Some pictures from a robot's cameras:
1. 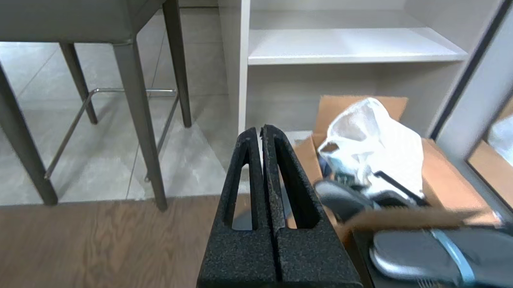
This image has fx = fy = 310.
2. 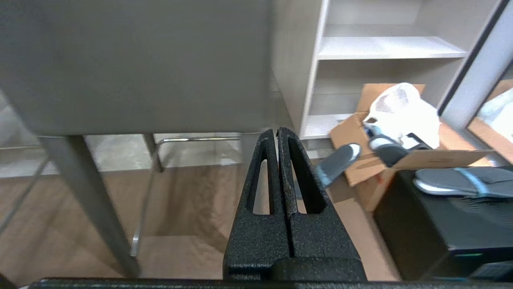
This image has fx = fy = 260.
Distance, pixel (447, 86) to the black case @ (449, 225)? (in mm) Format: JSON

{"estimate_mm": 633}

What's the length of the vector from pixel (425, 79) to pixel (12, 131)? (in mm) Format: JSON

{"estimate_mm": 1891}

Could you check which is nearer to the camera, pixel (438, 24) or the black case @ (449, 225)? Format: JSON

{"estimate": "black case @ (449, 225)"}

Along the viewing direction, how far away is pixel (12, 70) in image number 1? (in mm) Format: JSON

{"estimate_mm": 1528}

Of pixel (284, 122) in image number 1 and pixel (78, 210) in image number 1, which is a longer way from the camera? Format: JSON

{"estimate": "pixel (284, 122) in image number 1"}

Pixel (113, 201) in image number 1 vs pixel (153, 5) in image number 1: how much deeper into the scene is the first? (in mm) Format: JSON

{"estimate_mm": 245}

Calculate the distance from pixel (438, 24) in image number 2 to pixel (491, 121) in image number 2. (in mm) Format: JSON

{"estimate_mm": 432}

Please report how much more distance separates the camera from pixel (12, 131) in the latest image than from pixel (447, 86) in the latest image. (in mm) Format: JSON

{"estimate_mm": 178}

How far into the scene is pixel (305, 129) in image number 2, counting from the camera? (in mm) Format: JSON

{"estimate_mm": 1046}

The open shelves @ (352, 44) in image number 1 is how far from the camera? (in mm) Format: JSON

{"estimate_mm": 799}

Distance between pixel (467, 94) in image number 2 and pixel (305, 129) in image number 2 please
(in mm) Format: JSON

{"estimate_mm": 606}

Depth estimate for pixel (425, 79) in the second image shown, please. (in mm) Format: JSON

{"estimate_mm": 1113}

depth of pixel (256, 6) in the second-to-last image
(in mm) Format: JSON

{"estimate_mm": 969}

